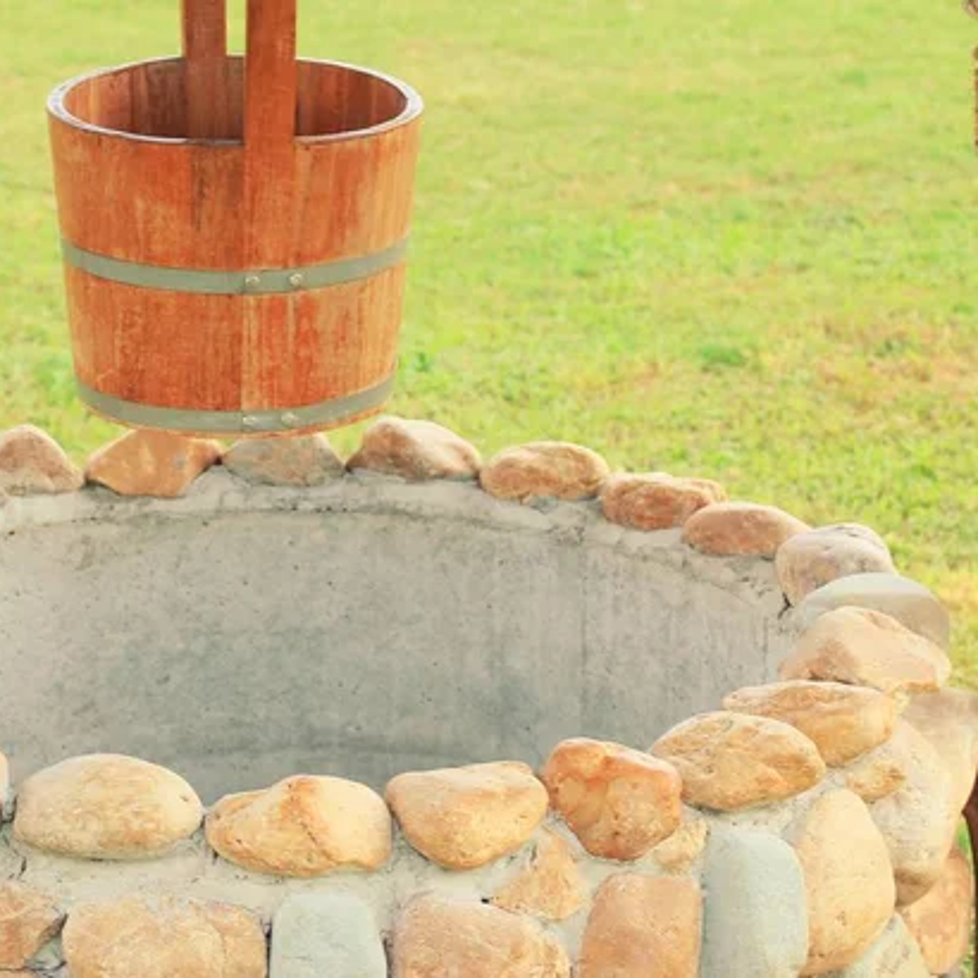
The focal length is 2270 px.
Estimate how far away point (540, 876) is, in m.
2.729
